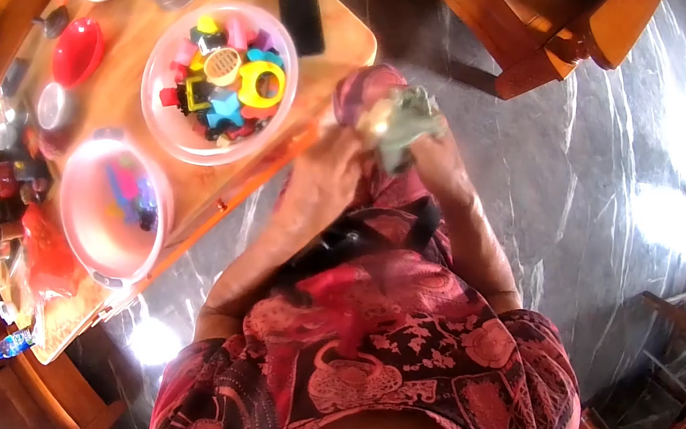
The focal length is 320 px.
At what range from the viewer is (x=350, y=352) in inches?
9.58

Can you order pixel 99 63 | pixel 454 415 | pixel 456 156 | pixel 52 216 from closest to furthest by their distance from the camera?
1. pixel 454 415
2. pixel 456 156
3. pixel 99 63
4. pixel 52 216

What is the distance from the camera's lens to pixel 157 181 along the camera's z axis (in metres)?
0.473

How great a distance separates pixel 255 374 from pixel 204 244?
3.424ft

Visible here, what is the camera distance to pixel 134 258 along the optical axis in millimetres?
577

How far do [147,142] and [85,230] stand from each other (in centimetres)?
24.2

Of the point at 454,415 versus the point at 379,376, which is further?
the point at 379,376

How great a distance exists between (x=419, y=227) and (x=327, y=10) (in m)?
0.423

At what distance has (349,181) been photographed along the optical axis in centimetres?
30.9

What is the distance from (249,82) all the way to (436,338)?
0.438 meters

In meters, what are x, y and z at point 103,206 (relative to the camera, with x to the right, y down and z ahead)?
(-0.498, -0.010, 0.531)

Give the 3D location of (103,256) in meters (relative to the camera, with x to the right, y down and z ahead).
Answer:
(-0.504, 0.101, 0.537)

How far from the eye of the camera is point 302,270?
36.0 centimetres

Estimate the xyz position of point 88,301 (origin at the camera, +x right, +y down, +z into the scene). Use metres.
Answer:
(-0.654, 0.247, 0.616)

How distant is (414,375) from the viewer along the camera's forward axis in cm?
21.6

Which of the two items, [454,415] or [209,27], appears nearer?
[454,415]

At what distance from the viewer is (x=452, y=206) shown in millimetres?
340

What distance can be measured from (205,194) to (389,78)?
39.3cm

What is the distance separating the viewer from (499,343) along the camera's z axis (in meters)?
0.253

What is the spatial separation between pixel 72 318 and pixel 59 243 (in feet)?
0.760

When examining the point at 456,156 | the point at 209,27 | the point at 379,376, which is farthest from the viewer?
the point at 209,27

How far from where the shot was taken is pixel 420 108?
276mm

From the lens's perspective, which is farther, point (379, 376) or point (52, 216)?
point (52, 216)
